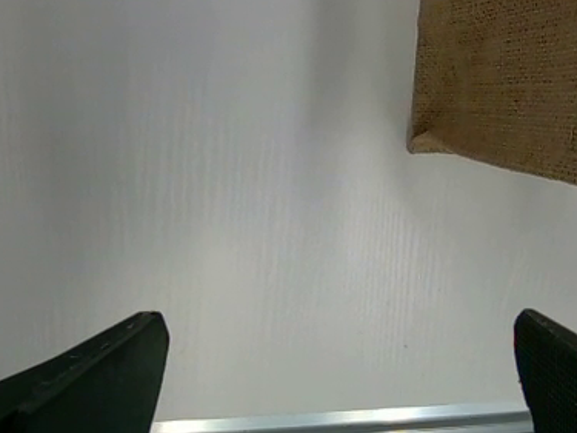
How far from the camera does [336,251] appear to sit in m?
0.349

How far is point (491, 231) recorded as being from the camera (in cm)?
36.5

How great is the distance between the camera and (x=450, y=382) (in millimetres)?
380

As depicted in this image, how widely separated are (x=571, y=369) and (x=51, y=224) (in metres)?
0.276

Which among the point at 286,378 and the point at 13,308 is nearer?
the point at 13,308

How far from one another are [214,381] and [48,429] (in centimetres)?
26.6

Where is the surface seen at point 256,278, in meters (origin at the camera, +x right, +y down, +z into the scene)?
(-0.018, 0.035, 0.343)

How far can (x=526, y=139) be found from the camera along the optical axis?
0.792 feet

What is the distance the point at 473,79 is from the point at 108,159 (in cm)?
18.9

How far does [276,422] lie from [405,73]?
0.220m

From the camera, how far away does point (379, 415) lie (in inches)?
14.77

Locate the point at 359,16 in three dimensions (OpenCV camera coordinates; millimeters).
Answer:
(38, -107, 327)

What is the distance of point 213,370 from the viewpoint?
349 mm

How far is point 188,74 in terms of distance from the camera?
1.041 ft

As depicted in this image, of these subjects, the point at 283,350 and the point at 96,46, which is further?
the point at 283,350

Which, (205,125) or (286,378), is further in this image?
(286,378)

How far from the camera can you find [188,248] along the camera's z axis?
13.14 inches
